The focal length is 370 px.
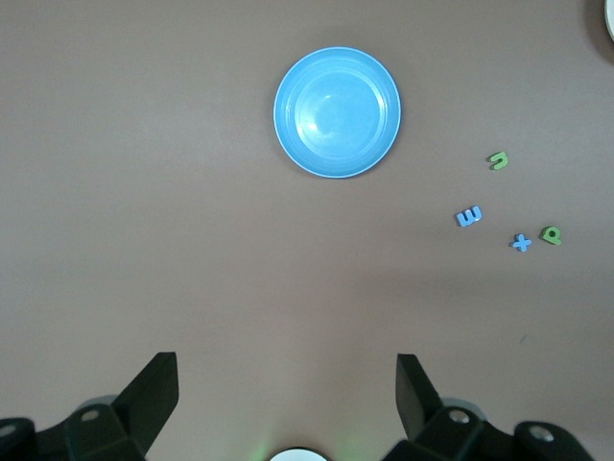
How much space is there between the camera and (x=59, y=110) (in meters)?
0.627

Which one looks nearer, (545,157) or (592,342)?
(545,157)

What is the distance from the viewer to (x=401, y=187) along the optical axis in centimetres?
61.8

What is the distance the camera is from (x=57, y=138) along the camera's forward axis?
0.635 metres

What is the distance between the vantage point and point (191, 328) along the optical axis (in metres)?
0.679

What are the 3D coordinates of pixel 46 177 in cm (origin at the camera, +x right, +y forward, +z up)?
(-46.3, 64.7, 10.1)

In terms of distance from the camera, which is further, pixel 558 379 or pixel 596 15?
pixel 558 379

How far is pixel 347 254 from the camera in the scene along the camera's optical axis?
641 mm

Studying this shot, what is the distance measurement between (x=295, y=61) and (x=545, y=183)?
0.453 metres

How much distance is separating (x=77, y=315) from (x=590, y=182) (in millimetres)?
926

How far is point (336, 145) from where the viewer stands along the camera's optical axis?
606 millimetres

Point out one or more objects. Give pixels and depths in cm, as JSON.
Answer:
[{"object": "round blue plate", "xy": [338, 112], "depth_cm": 59.8}]

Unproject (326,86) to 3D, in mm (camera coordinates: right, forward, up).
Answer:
(26, 592, 236)

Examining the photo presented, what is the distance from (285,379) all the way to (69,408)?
432mm

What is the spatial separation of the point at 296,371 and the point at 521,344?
40.2 centimetres

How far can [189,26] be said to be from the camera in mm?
595

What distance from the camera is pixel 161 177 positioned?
637 millimetres
